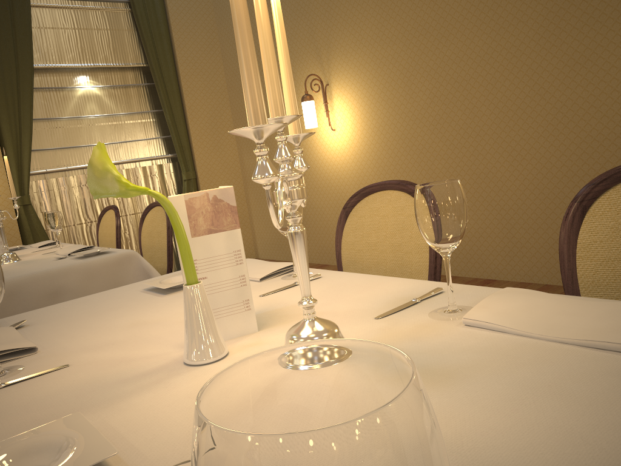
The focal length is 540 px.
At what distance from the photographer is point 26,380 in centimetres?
93

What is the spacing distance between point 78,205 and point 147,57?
169cm

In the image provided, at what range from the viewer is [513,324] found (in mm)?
802

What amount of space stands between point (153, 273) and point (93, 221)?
315cm

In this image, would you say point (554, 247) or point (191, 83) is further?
point (191, 83)

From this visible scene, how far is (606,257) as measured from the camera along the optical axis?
113 centimetres

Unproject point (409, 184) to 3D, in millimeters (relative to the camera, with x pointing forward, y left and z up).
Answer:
(1608, -295, 146)

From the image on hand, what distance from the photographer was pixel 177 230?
0.86m

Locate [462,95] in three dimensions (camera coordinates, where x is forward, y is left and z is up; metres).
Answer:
(3.79, -1.07, 0.97)

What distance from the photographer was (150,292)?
1515mm

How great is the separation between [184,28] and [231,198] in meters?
5.46

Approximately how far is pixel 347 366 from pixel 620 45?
11.2ft

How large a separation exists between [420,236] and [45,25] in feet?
16.2

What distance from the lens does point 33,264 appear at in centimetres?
264

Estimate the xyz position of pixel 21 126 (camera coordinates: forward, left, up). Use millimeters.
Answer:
(4899, 2632, 969)

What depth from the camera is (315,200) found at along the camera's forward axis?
17.5 ft

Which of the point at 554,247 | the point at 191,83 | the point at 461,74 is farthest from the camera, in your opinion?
the point at 191,83

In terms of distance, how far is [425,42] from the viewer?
3.95 metres

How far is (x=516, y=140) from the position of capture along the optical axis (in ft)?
11.6

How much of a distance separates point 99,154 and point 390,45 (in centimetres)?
376

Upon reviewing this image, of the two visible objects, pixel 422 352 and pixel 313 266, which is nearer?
pixel 422 352

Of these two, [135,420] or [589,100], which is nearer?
[135,420]

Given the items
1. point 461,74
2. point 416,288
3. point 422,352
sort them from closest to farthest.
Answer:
point 422,352
point 416,288
point 461,74
